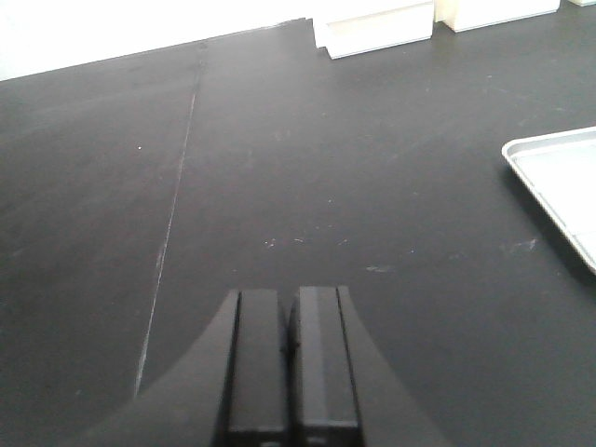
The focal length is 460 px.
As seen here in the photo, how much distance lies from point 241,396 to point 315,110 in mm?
428

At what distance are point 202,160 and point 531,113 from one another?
0.988 ft

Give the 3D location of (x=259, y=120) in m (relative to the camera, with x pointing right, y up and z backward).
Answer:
(-0.032, 0.090, -0.491)

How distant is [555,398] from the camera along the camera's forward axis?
215 millimetres

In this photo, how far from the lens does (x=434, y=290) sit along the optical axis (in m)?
0.274

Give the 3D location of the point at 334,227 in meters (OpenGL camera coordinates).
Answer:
(0.033, -0.017, -0.334)

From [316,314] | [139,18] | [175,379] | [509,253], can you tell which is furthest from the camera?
[139,18]

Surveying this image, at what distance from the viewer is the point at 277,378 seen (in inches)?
3.27

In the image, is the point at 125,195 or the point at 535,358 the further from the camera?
the point at 125,195

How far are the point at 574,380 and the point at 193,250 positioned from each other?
0.804 feet

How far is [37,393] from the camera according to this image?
0.868 feet

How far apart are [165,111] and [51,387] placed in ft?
1.188

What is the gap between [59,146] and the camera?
52.6cm

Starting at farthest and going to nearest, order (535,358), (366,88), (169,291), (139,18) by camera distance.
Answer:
(139,18)
(366,88)
(169,291)
(535,358)

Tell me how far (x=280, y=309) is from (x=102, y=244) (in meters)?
0.299

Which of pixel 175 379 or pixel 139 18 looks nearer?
pixel 175 379

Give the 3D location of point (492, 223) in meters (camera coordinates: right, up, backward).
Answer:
(0.136, -0.012, -0.308)

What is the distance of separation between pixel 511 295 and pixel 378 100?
26.9cm

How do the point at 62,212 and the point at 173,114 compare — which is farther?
the point at 173,114

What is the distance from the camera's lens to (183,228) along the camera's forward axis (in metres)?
0.364

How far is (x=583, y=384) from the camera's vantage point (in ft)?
0.713

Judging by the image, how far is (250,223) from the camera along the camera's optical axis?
0.355m

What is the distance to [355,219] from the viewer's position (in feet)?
1.106
